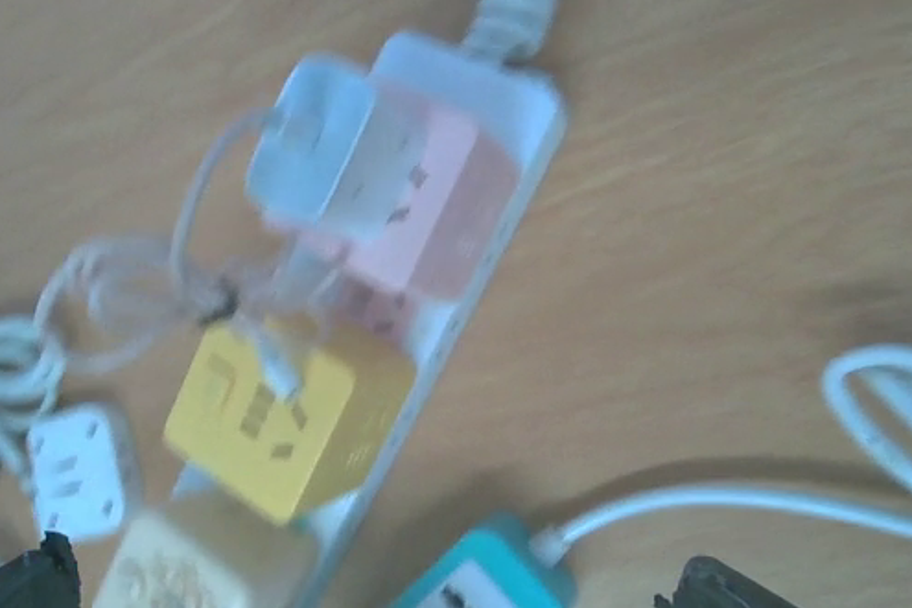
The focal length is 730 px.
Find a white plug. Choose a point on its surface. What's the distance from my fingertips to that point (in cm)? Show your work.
Where the fingertips would meet: at (371, 594), depth ~ 9.5 cm
White plug: at (83, 467), depth ~ 36.6 cm
Ahead = object depth - fingertip depth = 36.6 - 9.5 = 27.1 cm
Right of the fingertips ~ -14.4 cm
Down from the fingertips ~ 3.2 cm
Straight-line distance = sqrt(ahead**2 + right**2 + down**2) = sqrt(27.1**2 + (-14.4)**2 + 3.2**2) = 30.9 cm
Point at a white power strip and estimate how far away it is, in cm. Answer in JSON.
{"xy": [516, 104], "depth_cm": 27.2}
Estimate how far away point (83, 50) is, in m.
0.399
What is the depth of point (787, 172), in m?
0.262
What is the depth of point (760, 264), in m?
0.265
